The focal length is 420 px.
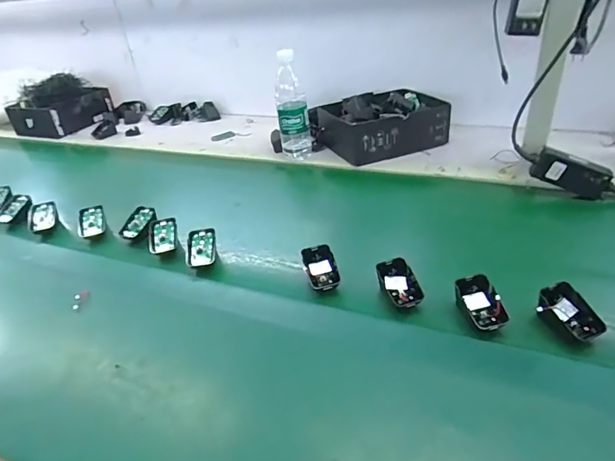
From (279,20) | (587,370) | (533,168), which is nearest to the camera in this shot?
(587,370)

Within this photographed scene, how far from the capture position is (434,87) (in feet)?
3.074

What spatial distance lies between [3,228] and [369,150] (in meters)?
0.742

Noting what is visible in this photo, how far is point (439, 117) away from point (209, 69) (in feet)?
2.386

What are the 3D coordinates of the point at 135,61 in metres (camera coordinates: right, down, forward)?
(-0.548, -0.540, 1.347)

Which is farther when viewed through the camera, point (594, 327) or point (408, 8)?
point (408, 8)

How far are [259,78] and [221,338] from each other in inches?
34.98

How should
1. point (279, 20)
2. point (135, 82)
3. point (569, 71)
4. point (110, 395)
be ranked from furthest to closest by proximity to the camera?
point (135, 82) → point (569, 71) → point (279, 20) → point (110, 395)

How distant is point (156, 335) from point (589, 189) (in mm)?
724

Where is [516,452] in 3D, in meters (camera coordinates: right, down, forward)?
(0.196, 0.208, 0.395)

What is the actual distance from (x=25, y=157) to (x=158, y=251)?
99.4 cm

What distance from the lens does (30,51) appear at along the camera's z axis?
1.470 metres

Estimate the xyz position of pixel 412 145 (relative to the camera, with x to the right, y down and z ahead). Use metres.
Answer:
(0.229, -0.185, 0.918)

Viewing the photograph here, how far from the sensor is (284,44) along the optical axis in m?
1.143

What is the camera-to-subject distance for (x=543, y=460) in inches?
15.18

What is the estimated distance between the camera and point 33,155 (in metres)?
1.327

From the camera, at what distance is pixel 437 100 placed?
37.76 inches

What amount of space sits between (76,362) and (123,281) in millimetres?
149

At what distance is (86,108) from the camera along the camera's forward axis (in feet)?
4.266

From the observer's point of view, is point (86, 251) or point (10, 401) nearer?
point (10, 401)

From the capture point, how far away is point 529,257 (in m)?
0.784

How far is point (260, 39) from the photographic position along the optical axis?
1.168 meters

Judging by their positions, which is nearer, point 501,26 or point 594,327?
point 594,327
